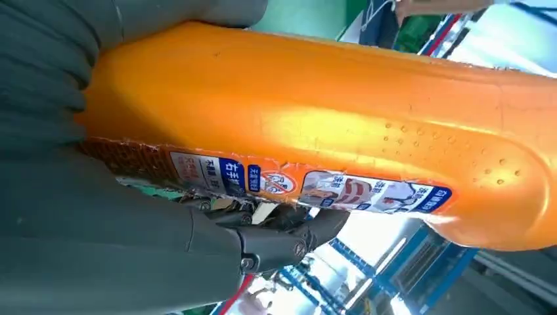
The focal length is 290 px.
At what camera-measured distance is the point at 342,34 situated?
766 millimetres
